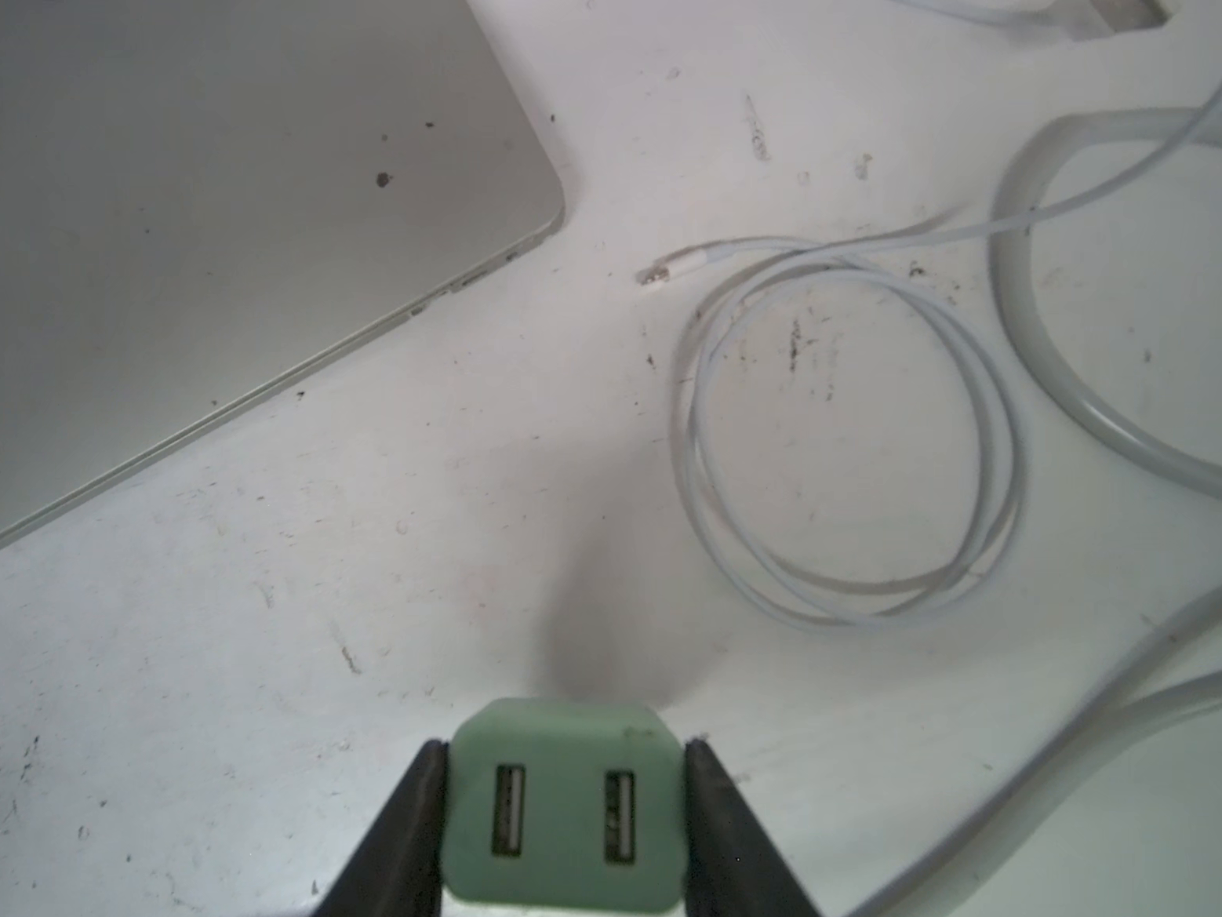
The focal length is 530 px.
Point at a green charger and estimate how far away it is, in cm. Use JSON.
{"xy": [565, 831], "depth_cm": 8.2}
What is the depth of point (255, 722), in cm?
15.5
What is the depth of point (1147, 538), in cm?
14.6
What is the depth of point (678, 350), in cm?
16.0
